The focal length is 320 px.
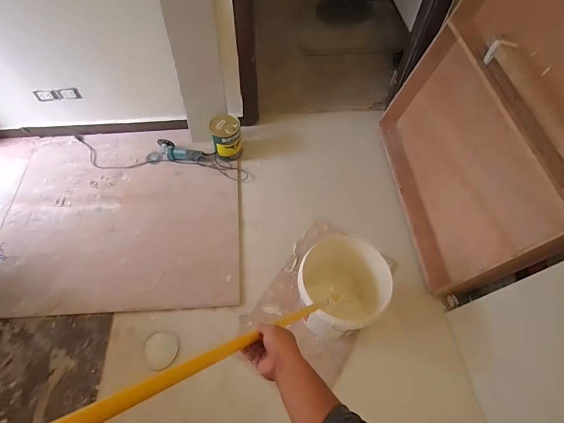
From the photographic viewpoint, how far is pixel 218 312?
53.99 inches

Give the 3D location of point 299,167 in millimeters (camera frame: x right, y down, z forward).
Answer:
(92, -245, 1803)

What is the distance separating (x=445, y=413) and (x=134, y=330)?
1263mm

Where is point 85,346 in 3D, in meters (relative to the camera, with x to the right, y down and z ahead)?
(-0.795, 0.543, 1.257)

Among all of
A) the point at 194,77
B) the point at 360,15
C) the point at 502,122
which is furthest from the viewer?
the point at 360,15

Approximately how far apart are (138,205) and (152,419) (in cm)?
95.0

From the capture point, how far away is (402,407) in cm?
138.3

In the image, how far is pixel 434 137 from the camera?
1675 mm

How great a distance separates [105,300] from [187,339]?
1.364 feet

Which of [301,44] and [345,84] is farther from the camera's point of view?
[301,44]

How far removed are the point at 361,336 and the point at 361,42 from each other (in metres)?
2.062

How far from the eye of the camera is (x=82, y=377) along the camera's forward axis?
1194mm

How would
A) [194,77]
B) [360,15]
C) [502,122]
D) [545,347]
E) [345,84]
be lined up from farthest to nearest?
1. [360,15]
2. [345,84]
3. [194,77]
4. [502,122]
5. [545,347]

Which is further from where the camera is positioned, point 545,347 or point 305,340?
point 305,340

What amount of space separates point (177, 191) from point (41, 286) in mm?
734

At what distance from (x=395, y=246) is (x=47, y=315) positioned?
1530 mm

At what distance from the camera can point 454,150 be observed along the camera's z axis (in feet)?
5.007

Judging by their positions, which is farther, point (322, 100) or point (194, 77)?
point (322, 100)

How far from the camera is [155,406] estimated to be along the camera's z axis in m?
1.163

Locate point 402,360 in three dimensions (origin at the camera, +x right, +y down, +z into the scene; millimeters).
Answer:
(507, 633, 1426)

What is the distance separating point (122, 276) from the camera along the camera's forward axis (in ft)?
4.687

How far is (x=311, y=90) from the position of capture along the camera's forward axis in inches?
84.42

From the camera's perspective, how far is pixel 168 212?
63.24 inches
